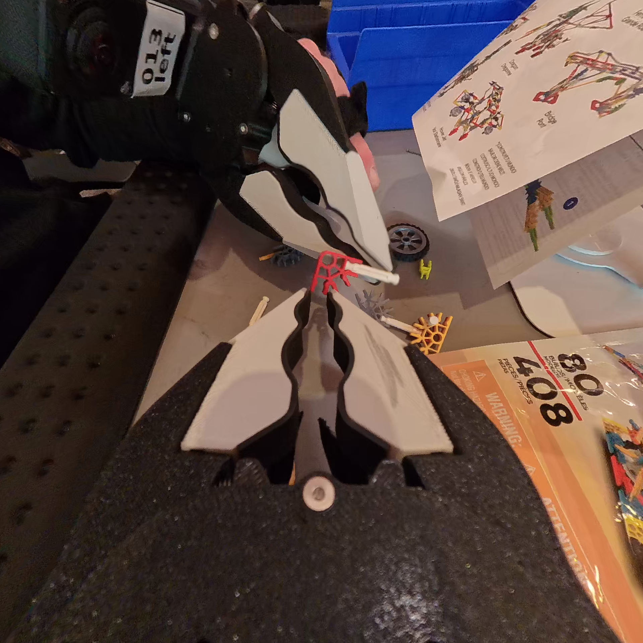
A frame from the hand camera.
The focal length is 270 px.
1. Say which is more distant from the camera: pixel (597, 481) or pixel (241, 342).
Pixel (597, 481)
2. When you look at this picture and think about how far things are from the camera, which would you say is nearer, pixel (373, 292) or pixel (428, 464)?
Pixel (428, 464)
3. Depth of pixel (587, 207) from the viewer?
~0.146 meters
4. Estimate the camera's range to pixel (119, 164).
~0.440 meters
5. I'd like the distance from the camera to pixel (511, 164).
~0.124 meters
